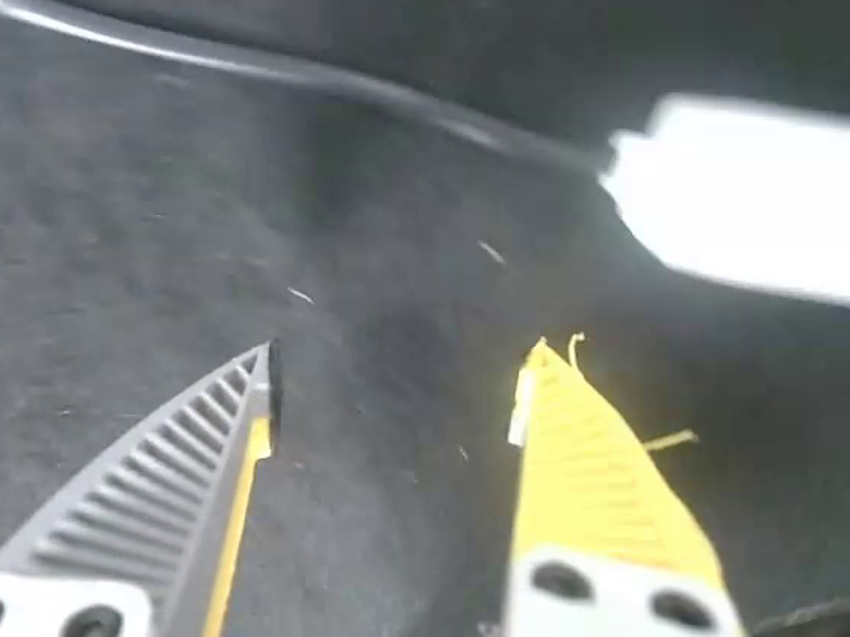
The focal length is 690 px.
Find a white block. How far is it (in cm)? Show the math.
Position in the image: (744, 214)
Opposite edges: (718, 280), (747, 102)
Apparent span = sqrt((747 - 718)^2 + (280 - 102)^2) = 180 px
True span ≈ 3.8 cm
Depth = focal length * true span / apparent span = 690 * 3.8 / 180 = 14.6 cm
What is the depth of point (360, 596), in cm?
19.0
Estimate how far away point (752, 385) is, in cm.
16.4
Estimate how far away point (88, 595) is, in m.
0.070
